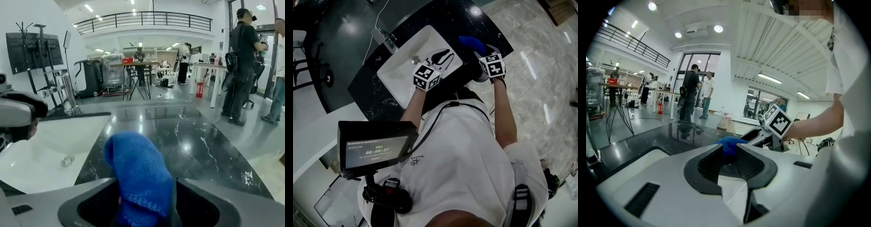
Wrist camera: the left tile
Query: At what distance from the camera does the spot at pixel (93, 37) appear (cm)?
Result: 494.6
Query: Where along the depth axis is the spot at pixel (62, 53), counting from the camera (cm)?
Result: 218.0
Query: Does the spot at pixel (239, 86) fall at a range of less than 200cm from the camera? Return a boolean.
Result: true
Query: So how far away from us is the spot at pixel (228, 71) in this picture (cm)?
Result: 121.3
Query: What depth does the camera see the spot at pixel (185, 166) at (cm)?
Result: 15.8
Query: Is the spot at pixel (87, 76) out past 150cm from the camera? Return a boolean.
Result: true
